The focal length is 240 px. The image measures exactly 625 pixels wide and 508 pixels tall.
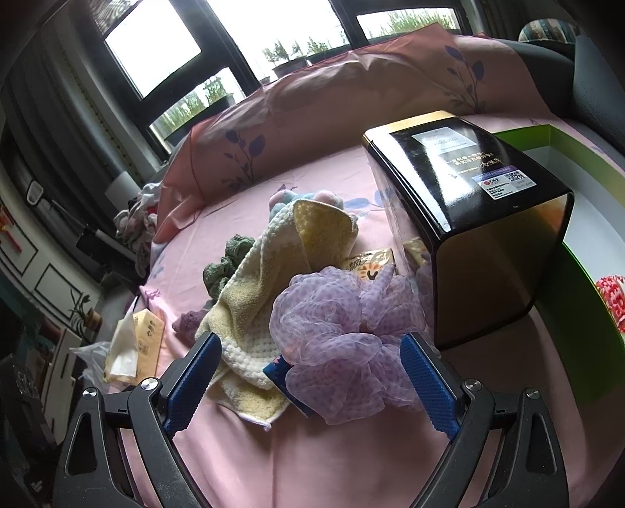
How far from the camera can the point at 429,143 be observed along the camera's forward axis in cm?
12.4

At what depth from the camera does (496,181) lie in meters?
0.081

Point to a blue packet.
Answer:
(281, 379)

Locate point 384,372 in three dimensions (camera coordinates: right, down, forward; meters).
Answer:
(0.040, 0.058, 0.119)

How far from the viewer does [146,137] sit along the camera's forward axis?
100.1cm

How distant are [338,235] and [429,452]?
0.207m

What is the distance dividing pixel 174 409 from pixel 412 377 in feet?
0.317

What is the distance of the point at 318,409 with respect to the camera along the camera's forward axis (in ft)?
0.353

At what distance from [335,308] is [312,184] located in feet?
1.082

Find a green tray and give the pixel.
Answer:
(566, 274)

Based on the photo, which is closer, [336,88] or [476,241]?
[476,241]

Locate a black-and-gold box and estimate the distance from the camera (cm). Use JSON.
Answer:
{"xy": [481, 219], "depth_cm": 7.6}

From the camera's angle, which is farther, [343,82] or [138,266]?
[138,266]

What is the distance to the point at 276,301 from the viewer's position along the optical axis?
0.134m

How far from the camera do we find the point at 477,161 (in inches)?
3.74

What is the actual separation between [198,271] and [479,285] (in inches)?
15.73

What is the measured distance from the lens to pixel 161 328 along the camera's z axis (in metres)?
0.321

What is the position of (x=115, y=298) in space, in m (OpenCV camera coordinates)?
(-1.721, 0.276, 1.599)

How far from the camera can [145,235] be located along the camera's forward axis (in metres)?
0.589

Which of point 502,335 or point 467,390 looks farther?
point 502,335

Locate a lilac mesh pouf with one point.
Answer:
(340,336)
